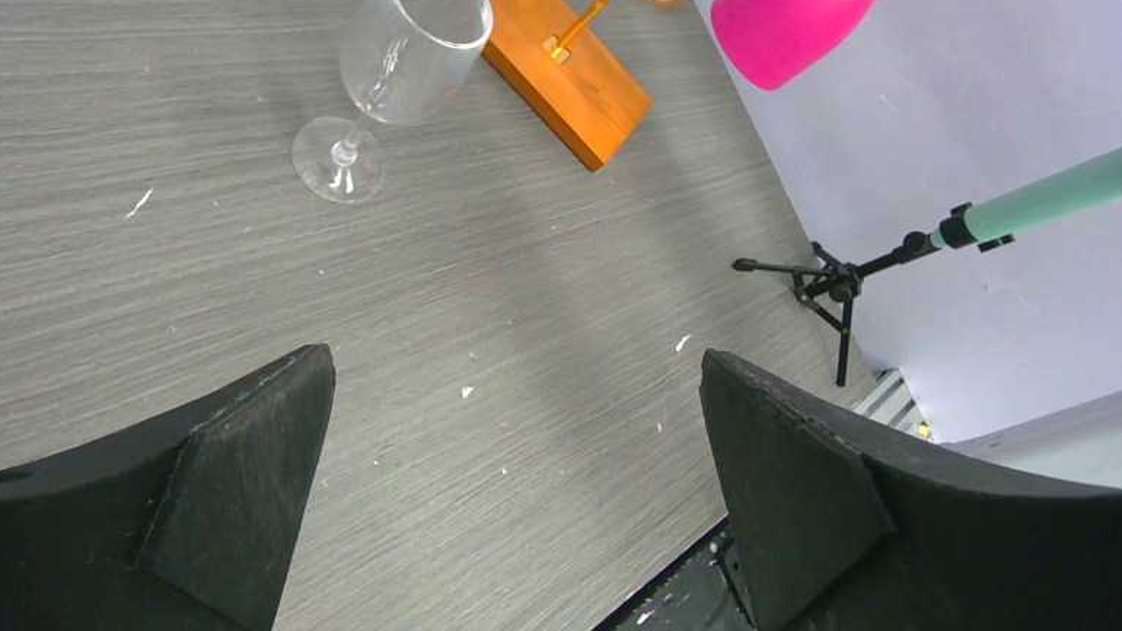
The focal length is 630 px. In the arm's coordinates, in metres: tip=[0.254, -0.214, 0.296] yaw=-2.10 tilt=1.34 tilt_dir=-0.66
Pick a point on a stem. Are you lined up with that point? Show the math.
Stem: at (347, 146)
Going straight down, the gripper lands at: (268, 486)
Offset right in the picture ≈ 0.013 m
Offset up in the picture ≈ 0.241 m
Picture right, in the arm's axes = (cos(yaw), sin(yaw)) = (cos(-2.10), sin(-2.10)) = (-0.505, -0.863)
Picture up, in the arm's axes = (-sin(yaw), cos(yaw)) = (0.863, -0.505)
Move = offset right · picture right + offset up · picture up = 0.013 · (-0.505, -0.863) + 0.241 · (0.863, -0.505) = (0.201, -0.133) m
Goal = tip + move = (0.254, -0.214) + (0.201, -0.133) = (0.455, -0.347) m
Length of the move = √(0.201² + (-0.133)²) = 0.241 m
Lined up (within 0.02 m)? 0.241 ≥ 0.02, so no
